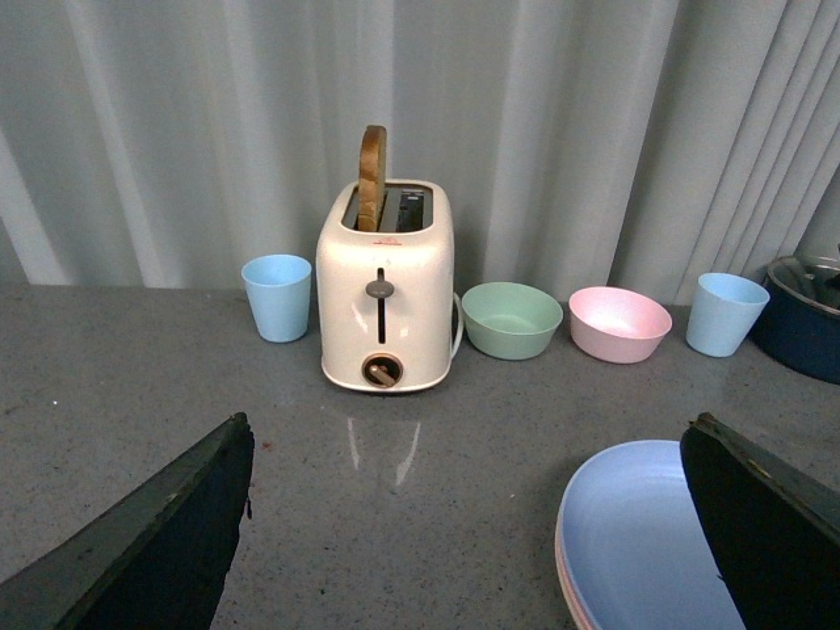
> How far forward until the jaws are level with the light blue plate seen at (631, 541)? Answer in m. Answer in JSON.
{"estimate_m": 0.18}
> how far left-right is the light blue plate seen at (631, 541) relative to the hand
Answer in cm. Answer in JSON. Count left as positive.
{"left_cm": -15}
